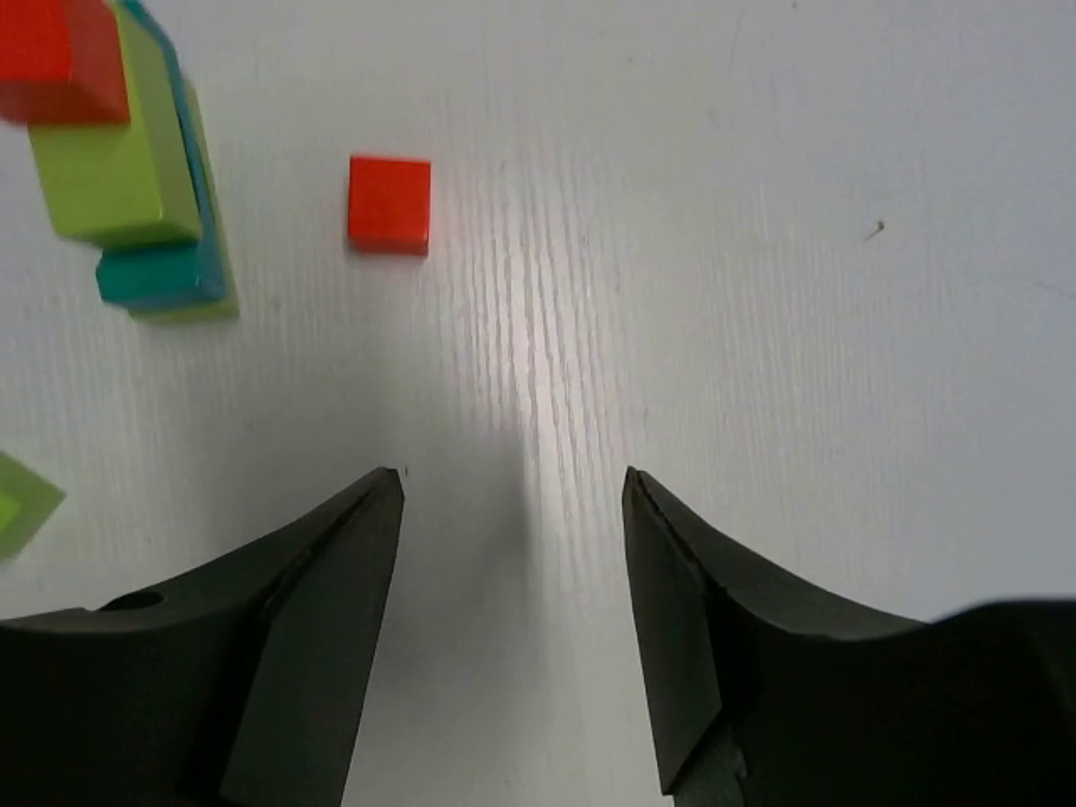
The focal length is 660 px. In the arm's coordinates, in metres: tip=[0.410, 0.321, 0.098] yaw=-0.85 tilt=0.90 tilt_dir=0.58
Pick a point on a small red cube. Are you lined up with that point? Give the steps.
Small red cube: at (390, 189)
Where the gripper would land, going straight down: (478, 459)
Offset right in the picture ≈ -0.030 m
Offset up in the picture ≈ 0.085 m
Picture right, in the arm's axes = (cos(yaw), sin(yaw)) = (cos(-0.85), sin(-0.85)) = (0.660, -0.751)
Picture up, in the arm's axes = (-sin(yaw), cos(yaw)) = (0.751, 0.660)
Move = offset right · picture right + offset up · picture up = -0.030 · (0.660, -0.751) + 0.085 · (0.751, 0.660) = (0.044, 0.079) m
New position = tip + move = (0.410, 0.321) + (0.044, 0.079) = (0.454, 0.400) m
Distance to move = √(0.044² + 0.079²) = 0.090 m
Lined up (within 0.02 m)? 0.090 ≥ 0.02, so no
